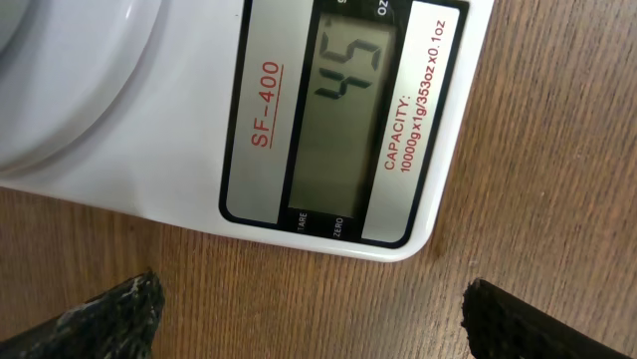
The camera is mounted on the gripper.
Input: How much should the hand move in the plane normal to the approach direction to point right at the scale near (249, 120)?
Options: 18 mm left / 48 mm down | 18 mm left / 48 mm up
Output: 18 mm left / 48 mm up
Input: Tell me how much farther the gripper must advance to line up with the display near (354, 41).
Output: 20 mm
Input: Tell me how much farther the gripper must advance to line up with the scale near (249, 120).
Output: 15 mm
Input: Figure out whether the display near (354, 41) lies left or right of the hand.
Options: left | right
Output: right
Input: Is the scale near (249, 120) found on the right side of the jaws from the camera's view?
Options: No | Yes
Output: No
